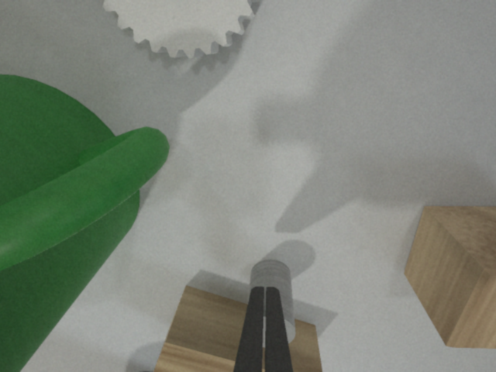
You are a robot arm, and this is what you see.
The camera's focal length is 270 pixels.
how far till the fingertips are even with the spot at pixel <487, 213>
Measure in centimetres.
Still 1.8cm.
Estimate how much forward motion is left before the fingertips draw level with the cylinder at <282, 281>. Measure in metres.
Roughly 0.013m.
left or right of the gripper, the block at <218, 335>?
Left.
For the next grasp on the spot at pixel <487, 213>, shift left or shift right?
Easy: right.
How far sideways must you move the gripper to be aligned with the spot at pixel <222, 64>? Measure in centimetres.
Maybe 1.6cm to the left.
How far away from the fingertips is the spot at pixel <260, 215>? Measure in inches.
Estimated at 1.2in.
